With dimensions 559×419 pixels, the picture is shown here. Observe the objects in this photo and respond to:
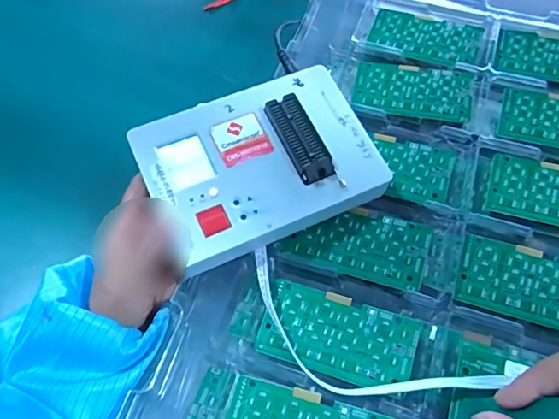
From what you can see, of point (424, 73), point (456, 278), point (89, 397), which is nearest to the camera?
point (89, 397)

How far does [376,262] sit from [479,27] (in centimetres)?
24.8

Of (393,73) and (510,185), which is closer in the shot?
(510,185)

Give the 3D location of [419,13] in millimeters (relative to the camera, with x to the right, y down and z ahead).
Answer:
(128, -179, 442)

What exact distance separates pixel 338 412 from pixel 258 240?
0.376 feet

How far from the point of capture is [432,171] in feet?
1.164

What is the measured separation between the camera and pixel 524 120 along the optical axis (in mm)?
383

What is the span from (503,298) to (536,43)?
0.794ft

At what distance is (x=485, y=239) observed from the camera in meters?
0.329

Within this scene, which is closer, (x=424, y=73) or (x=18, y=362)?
(x=18, y=362)

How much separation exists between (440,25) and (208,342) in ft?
1.099

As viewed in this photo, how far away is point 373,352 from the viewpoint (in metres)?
0.292

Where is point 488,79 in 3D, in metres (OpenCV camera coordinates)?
(0.172, -0.106, 0.397)

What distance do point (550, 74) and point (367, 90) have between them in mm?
155

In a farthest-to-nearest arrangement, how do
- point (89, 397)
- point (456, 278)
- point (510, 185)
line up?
point (510, 185), point (456, 278), point (89, 397)

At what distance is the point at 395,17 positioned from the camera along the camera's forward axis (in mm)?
439

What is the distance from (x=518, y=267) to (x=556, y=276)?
0.90 inches

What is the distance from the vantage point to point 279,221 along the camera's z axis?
301 mm

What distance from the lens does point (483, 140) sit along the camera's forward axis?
374mm

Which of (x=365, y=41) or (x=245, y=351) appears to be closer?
(x=245, y=351)

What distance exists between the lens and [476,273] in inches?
12.63

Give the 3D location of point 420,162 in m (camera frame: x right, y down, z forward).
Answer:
(0.105, -0.035, 0.359)

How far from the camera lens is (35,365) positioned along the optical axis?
291 millimetres
